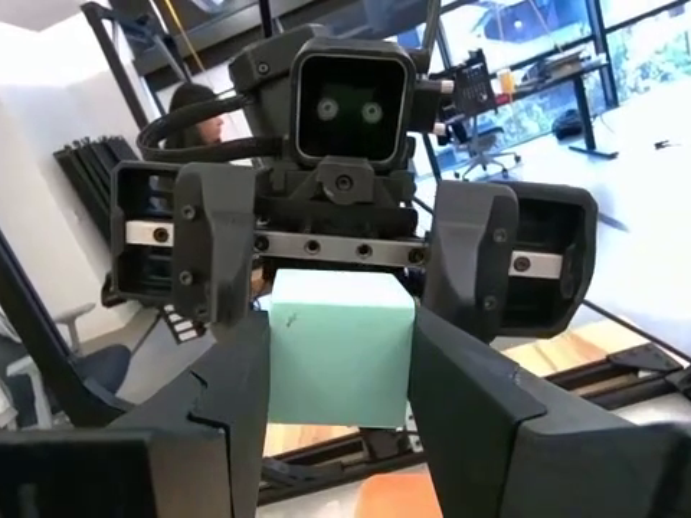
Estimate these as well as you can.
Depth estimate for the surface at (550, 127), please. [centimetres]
483 cm

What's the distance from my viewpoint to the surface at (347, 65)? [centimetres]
18 cm

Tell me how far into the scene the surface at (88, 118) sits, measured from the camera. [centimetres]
446 cm

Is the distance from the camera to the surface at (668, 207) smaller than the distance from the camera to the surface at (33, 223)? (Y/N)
Y

